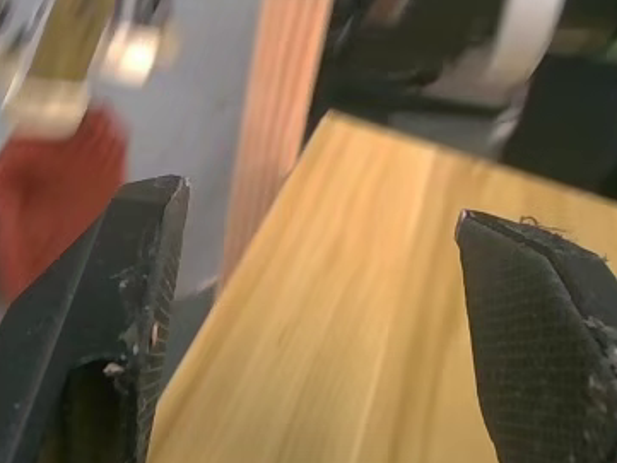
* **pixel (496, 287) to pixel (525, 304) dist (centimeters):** 1.0
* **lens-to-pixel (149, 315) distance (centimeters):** 6.8
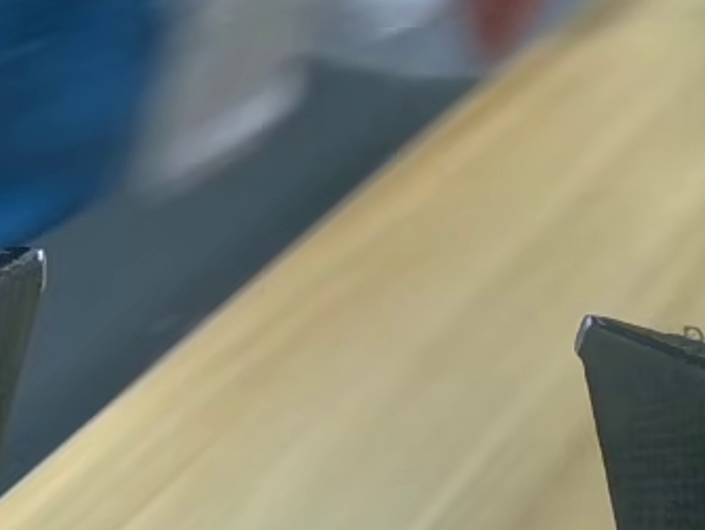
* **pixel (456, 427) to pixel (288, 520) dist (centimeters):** 7.3
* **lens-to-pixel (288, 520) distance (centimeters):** 29.6
